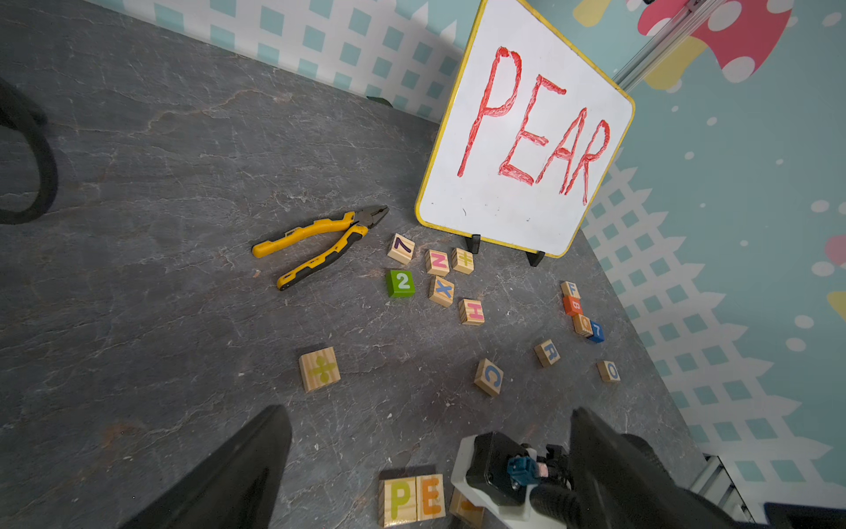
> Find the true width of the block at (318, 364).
3.1 centimeters
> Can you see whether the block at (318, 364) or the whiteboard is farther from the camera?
the whiteboard
